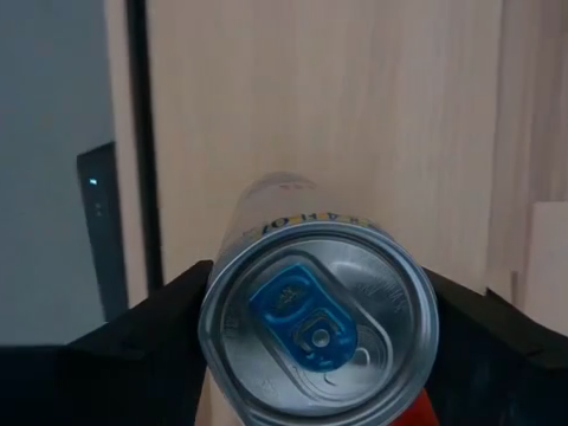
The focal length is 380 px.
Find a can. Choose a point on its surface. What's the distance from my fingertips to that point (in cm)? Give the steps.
Where the fingertips would meet: at (318, 284), depth ≈ 11.0 cm
Can: at (318, 315), depth ≈ 8.0 cm
Forward = object depth - fingertip depth = 8.0 - 11.0 = -3.0 cm
Right of the fingertips ≈ -0.3 cm
Down from the fingertips ≈ 0.1 cm
Distance = √(forward² + right² + down²) = √((-3.0)² + (-0.3)² + 0.1²) = 3.0 cm
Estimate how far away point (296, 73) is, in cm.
21.6
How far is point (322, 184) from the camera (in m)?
0.224
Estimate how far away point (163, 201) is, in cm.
23.2
